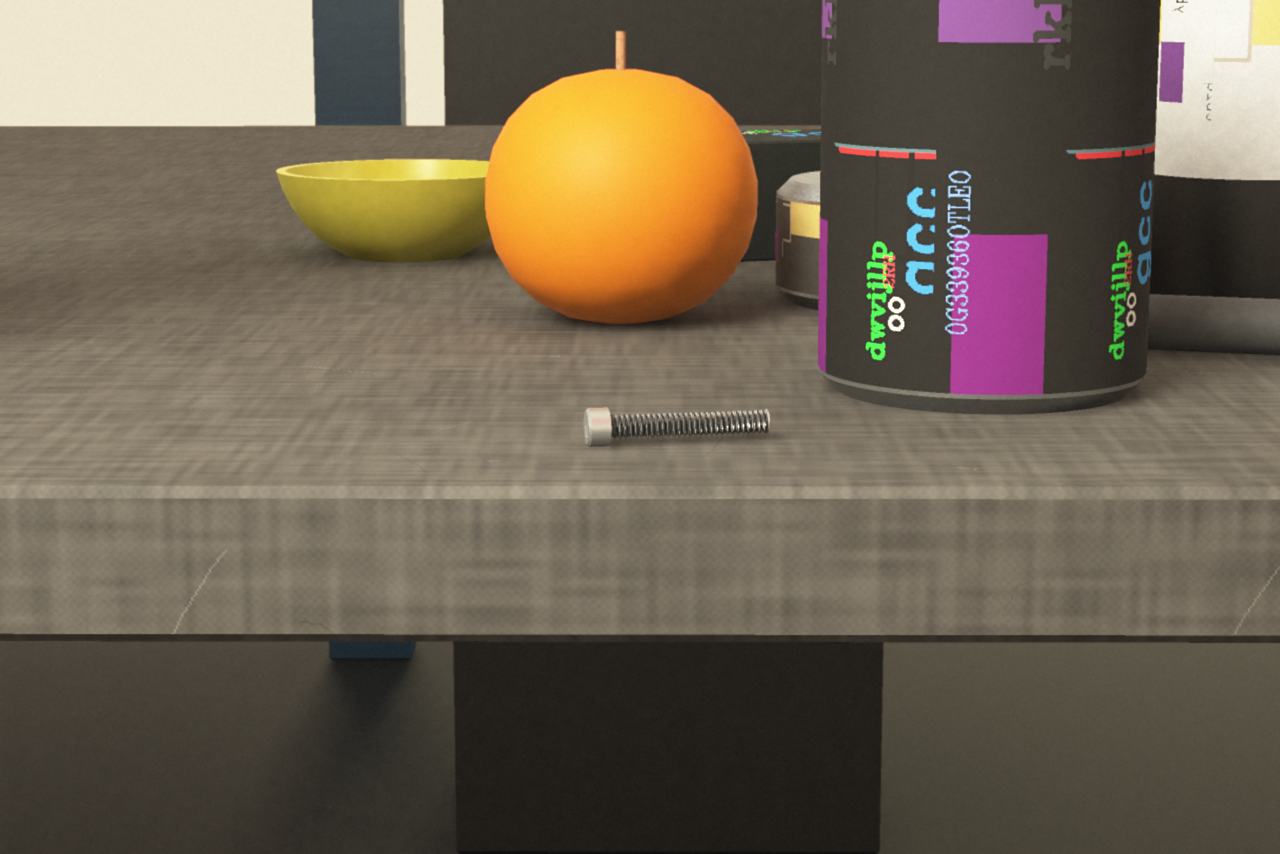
* **3D distance between the bolt at (670, 424) and the bowl at (392, 206):** 11.8 in
* **closest to lens, the bolt at (670, 424) or the bowl at (392, 206):** the bolt
* **point (1191, 331) z distance from camera:** 23.5 in
* **point (83, 182) vs point (926, 140) depth delta:** 22.6 in
* **point (974, 381) vs point (178, 711) nearer:** point (974, 381)
* **point (883, 349) camera range:** 20.5 in
* **point (420, 623) depth estimate:** 17.7 in
